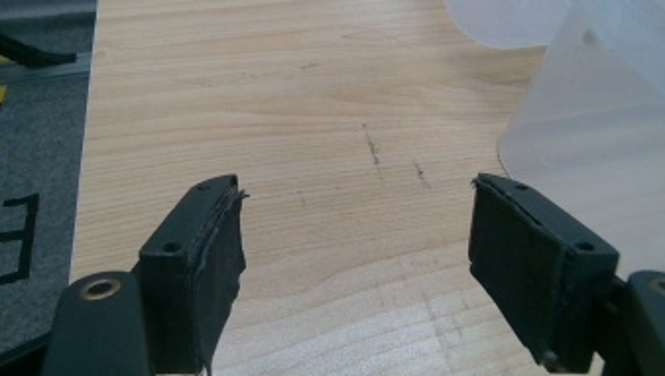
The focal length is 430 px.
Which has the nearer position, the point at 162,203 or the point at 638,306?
the point at 638,306

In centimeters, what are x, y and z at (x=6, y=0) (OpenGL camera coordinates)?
(-93.7, 53.8, -116.8)

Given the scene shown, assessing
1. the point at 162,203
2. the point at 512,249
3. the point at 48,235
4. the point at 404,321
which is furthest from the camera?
the point at 48,235

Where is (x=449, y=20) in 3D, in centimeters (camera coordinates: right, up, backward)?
(8.4, 12.1, -30.9)

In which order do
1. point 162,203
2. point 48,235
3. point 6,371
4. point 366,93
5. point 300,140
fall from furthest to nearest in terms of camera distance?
point 48,235, point 366,93, point 300,140, point 162,203, point 6,371

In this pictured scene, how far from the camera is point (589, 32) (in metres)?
0.167

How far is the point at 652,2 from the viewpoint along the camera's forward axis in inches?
5.54

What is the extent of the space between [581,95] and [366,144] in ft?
0.335

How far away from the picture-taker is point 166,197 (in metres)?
0.205

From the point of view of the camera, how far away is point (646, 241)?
0.164 meters

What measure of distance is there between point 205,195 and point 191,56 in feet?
0.672

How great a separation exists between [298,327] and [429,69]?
183 millimetres

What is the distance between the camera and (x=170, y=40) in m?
0.271

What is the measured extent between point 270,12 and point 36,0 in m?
1.288

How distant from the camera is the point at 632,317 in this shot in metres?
0.065

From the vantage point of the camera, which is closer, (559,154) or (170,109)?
(559,154)

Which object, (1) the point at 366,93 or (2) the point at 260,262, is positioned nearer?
(2) the point at 260,262

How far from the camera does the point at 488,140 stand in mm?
245

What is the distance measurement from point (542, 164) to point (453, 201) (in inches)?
1.75

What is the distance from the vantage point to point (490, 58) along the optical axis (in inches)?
11.33

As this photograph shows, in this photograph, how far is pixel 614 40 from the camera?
152mm

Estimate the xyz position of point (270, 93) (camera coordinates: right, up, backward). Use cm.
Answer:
(-3.7, 5.6, -25.1)

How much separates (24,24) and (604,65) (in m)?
1.471
